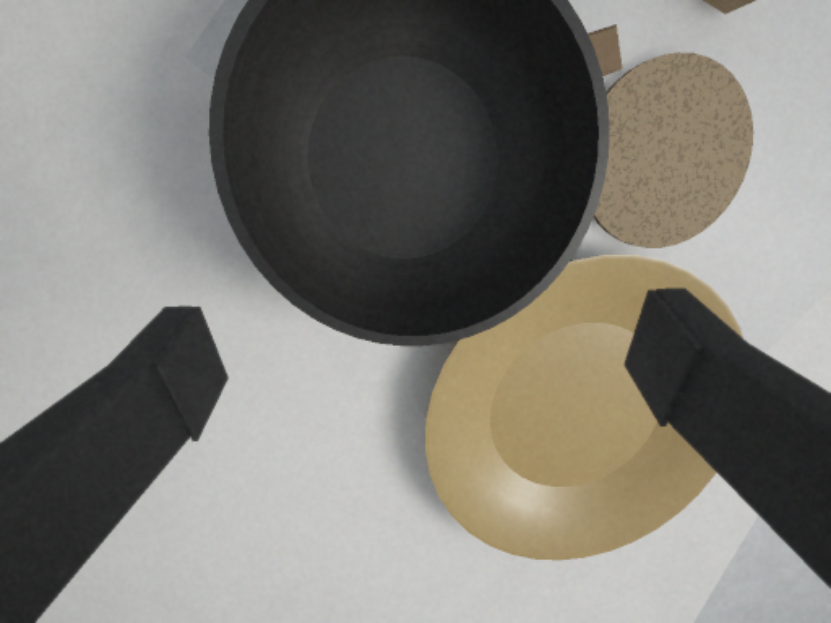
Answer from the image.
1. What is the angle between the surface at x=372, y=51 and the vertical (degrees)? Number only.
50
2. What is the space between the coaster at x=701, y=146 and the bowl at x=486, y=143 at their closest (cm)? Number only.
3.3
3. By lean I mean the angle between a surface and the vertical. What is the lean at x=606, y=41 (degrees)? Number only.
89
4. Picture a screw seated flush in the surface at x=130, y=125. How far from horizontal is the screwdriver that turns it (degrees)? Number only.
90
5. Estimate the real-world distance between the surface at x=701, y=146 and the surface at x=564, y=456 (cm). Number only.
20.9
